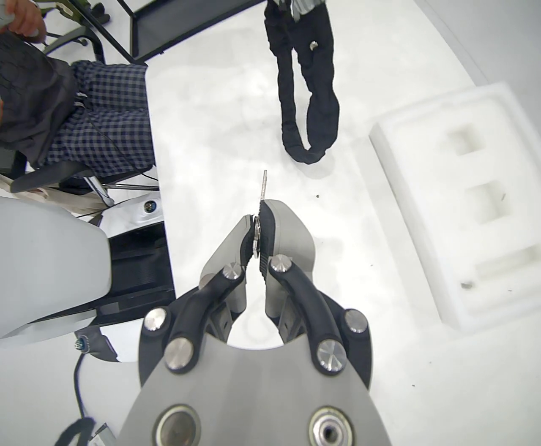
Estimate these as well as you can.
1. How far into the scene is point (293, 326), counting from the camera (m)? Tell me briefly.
The range from the camera to point (293, 326) is 0.077 meters.
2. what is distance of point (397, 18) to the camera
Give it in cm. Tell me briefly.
The camera sees point (397, 18) at a depth of 34.1 centimeters.
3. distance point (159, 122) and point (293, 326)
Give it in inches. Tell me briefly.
As the crow flies, point (159, 122) to point (293, 326) is 19.9 inches.
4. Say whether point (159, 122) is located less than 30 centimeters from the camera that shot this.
No.
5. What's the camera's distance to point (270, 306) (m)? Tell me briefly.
In this image, the depth of point (270, 306) is roughly 0.092 meters.
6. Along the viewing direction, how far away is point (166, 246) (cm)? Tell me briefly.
Point (166, 246) is at a depth of 76.7 centimeters.
